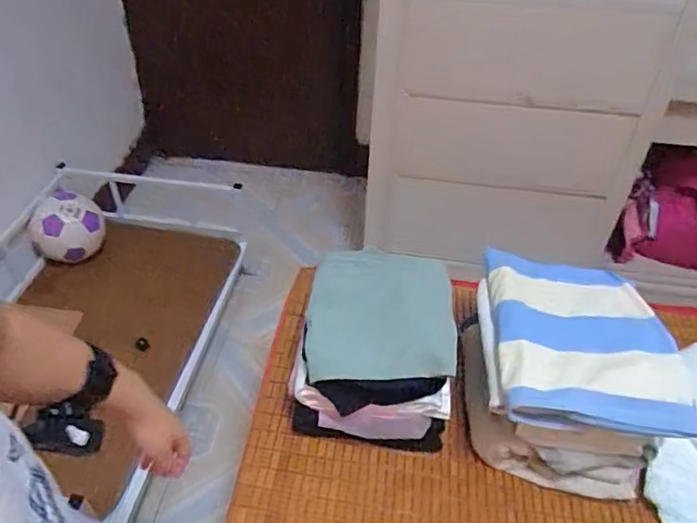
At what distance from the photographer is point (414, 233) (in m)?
1.918

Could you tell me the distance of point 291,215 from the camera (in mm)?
2139

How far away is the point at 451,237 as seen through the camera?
74.27 inches

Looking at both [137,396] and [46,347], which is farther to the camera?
[137,396]

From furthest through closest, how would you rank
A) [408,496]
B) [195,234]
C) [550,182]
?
1. [195,234]
2. [550,182]
3. [408,496]

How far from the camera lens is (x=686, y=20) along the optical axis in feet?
4.878

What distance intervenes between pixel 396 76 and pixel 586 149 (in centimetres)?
56.3

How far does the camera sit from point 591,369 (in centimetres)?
81.3

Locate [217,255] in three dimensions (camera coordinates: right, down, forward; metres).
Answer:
(-0.416, -0.018, 1.783)

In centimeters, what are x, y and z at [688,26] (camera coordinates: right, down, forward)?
(87.2, -60.4, 150.2)

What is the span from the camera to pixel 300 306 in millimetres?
1106

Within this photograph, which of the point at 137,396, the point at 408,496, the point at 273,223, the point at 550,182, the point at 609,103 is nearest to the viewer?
the point at 137,396

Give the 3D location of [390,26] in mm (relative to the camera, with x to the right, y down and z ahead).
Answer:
(113, -650, 1574)

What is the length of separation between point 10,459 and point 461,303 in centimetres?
102.3

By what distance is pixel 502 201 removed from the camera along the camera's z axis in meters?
1.730

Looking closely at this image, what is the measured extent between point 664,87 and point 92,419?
152.1 centimetres

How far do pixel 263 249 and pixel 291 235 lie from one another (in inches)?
5.01

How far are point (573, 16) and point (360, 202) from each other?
1028 mm

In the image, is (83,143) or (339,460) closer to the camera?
(339,460)

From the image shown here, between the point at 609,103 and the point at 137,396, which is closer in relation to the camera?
the point at 137,396

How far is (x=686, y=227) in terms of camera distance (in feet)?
6.554

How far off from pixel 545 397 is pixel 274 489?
422 millimetres

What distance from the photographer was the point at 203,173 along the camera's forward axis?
2.380m
